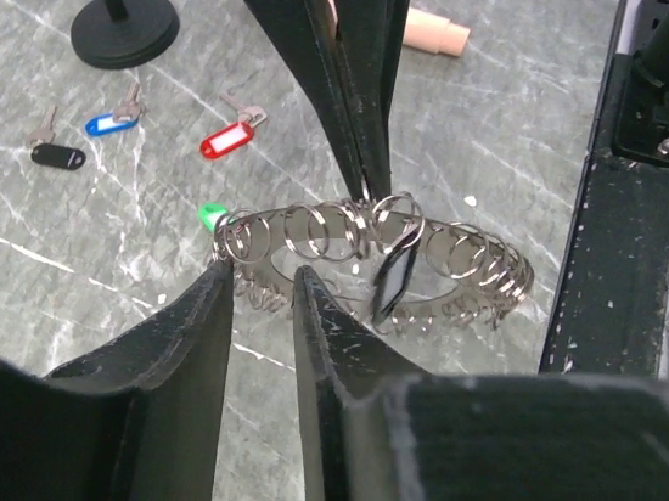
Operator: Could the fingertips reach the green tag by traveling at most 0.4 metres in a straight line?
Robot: yes
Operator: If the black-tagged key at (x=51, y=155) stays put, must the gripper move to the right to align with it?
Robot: no
